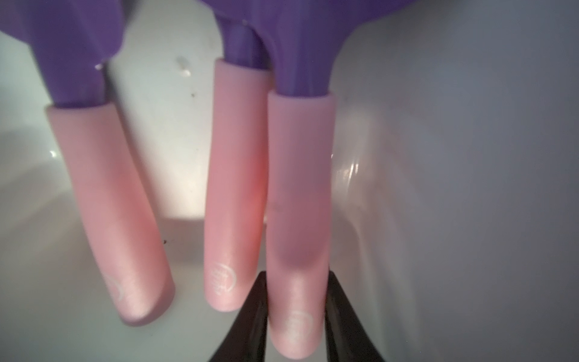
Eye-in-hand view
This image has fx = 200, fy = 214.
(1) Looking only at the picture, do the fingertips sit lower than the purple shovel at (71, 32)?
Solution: yes
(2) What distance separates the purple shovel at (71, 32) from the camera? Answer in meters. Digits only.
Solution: 0.055
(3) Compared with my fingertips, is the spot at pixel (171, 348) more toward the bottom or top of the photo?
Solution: bottom
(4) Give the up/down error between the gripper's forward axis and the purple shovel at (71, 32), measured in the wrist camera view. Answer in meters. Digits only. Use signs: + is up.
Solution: 0.095
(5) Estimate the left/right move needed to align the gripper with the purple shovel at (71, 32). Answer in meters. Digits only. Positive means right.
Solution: -0.061
